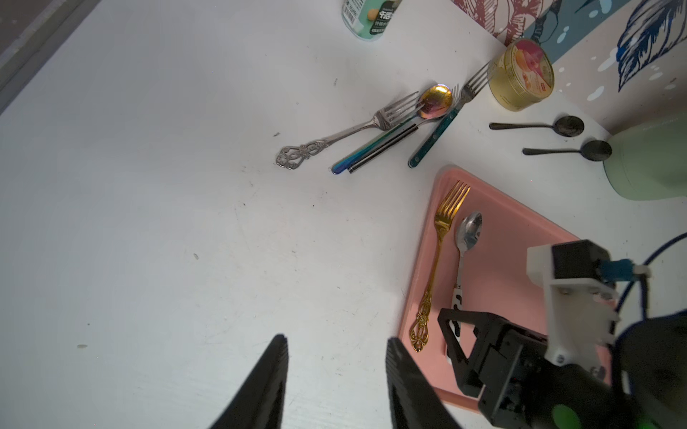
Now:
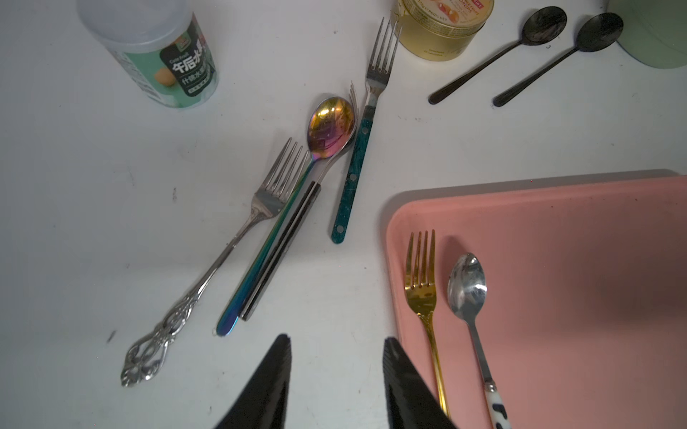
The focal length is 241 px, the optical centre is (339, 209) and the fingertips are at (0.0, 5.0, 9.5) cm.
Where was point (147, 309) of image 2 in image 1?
[299, 132]
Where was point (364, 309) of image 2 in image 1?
[410, 211]
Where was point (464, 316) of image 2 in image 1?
[460, 246]
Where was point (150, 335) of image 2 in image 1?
[297, 148]
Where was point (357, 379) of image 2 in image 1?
[392, 243]
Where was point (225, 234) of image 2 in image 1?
[353, 121]
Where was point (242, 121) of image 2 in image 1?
[386, 66]
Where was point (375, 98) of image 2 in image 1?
[462, 103]
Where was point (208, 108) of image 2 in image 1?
[371, 46]
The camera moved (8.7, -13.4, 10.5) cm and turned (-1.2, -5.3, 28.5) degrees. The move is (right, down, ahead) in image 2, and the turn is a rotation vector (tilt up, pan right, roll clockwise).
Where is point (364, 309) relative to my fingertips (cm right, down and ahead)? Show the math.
In image 1: (410, 211)
Lens distortion: small
Without the rotation = (410, 211) rotated by (1.2, 5.3, -28.5) degrees = (425, 165)
Parallax in y = 165 - 309 = -144 px
Pixels from centre = 165 - 209 = -44 px
Depth = (focal length · move down - pixels from centre · move ahead) / parallax = (241 · (-13.4) - (-44) · 10.5) / (-144) = (-3229.4 - (-462)) / (-144) = -2767.4 / (-144) = 19.2 cm
Right of the camera ≈ 1.9 cm
Down from the camera ≈ 7.4 cm
Offset = (right, down, depth) - fingertips = (1.9, 7.4, 19.2) - (0.0, 5.0, 9.5) = (1.9, 2.4, 9.7) cm
Would closing now pinch that exact spot? no
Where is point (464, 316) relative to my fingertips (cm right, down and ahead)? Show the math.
In image 1: (460, 246)
Lens distortion: small
Without the rotation = (460, 246) rotated by (1.2, 5.3, -28.5) degrees = (490, 172)
Parallax in y = 172 - 316 = -144 px
Pixels from centre = 172 - 209 = -37 px
Depth = (focal length · move down - pixels from centre · move ahead) / parallax = (241 · (-13.4) - (-37) · 10.5) / (-144) = (-3229.4 - (-388.5)) / (-144) = -2840.9 / (-144) = 19.7 cm
Right of the camera ≈ 10.2 cm
Down from the camera ≈ 8.2 cm
Offset = (right, down, depth) - fingertips = (10.2, 8.2, 19.7) - (0.0, 5.0, 9.5) = (10.2, 3.2, 10.2) cm
Would closing now pinch that exact spot? no
